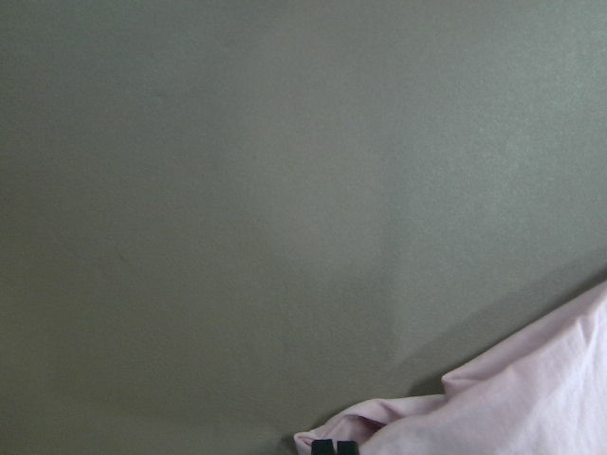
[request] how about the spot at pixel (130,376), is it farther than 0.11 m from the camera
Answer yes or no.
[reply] yes
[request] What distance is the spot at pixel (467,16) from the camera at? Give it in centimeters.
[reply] around 19.8 cm
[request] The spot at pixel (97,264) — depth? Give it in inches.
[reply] around 6.6 in
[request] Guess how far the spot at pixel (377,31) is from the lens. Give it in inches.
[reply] around 7.6 in
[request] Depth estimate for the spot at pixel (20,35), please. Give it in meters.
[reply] around 0.175 m
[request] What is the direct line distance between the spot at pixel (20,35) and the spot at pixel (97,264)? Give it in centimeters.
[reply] around 9.8 cm
